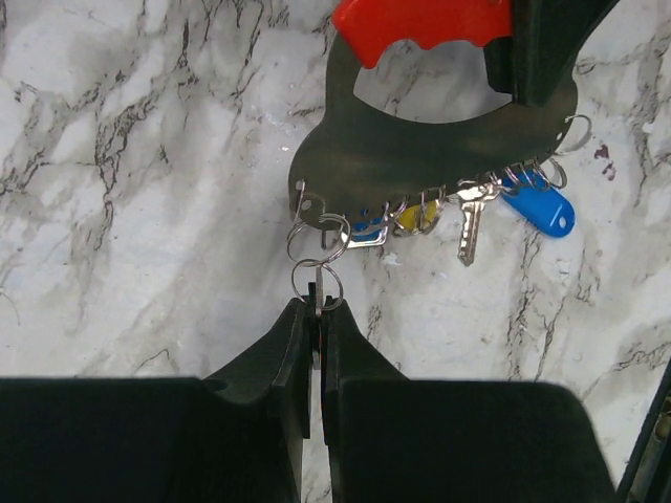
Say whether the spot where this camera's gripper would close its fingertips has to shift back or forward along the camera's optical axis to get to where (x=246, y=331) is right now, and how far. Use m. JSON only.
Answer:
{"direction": "forward", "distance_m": 0.034}

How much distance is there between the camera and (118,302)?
172mm

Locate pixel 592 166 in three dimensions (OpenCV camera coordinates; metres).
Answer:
(0.136, -0.049, 0.218)

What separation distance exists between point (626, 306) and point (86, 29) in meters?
0.29

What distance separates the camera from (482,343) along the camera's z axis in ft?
0.68

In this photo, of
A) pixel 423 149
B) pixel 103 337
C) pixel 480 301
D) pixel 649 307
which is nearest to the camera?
pixel 423 149

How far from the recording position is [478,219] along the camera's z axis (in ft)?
0.67

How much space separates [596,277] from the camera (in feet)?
0.72

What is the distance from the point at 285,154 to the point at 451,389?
0.17 m

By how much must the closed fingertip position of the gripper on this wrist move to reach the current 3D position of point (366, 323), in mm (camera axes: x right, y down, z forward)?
(20, 13, 45)

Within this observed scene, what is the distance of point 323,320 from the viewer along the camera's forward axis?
12.2cm

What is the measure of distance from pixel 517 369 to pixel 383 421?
0.676 ft

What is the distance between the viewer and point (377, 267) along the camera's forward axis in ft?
0.64

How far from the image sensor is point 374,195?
0.15m

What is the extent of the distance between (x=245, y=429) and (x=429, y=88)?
0.19m

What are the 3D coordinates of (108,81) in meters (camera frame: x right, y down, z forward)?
(-0.096, -0.073, 0.169)

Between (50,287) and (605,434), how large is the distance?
284 mm

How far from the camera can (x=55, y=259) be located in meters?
0.17

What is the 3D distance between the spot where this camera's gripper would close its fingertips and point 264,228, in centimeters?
5.3

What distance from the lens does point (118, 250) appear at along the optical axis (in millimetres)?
171

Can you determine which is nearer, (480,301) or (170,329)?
(170,329)

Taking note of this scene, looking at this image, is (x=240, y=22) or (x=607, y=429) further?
(x=607, y=429)

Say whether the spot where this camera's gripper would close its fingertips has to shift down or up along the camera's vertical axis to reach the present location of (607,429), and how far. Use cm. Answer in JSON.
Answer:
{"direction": "down", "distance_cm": 7.6}

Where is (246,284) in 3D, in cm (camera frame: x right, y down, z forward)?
(-4.1, 1.2, 18.2)

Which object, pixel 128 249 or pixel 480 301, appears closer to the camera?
pixel 128 249

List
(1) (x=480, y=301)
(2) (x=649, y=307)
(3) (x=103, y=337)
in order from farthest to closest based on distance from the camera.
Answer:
(2) (x=649, y=307), (1) (x=480, y=301), (3) (x=103, y=337)
